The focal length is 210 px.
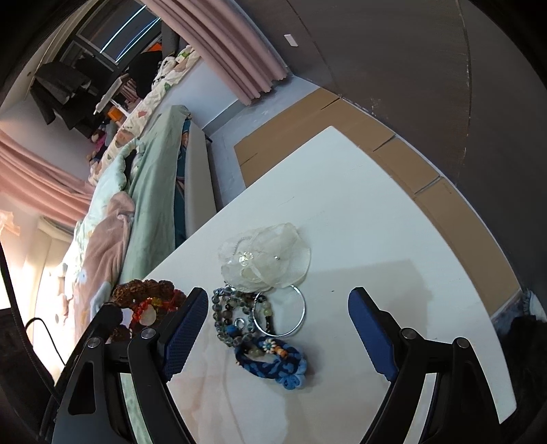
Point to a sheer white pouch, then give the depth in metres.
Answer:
[270,260], 0.182 metres

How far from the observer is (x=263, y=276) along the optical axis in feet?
0.589

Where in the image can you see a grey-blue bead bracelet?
(227, 318)

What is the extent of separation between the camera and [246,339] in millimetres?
178

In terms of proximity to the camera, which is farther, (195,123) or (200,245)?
(195,123)

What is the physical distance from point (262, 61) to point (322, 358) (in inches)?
63.99

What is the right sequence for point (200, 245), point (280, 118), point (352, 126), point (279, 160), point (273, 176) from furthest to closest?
point (280, 118) > point (279, 160) > point (352, 126) > point (200, 245) > point (273, 176)

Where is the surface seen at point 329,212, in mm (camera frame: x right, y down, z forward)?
(50, -21, 195)

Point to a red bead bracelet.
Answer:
[150,307]

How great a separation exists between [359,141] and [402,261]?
767mm

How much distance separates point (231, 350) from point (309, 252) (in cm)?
13.0

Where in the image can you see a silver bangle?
(301, 307)

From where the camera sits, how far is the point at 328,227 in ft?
0.623

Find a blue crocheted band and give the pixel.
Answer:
[277, 363]

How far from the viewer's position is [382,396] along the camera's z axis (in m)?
0.108

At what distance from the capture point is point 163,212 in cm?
56.6

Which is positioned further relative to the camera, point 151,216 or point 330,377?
point 151,216

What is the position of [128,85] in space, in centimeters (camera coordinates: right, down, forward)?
(-151.8, -154.2, 133.2)

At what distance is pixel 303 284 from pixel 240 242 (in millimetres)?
97

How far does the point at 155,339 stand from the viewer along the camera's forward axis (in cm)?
6.6

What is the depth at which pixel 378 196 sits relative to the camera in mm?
171

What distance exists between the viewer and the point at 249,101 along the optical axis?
1.292 metres
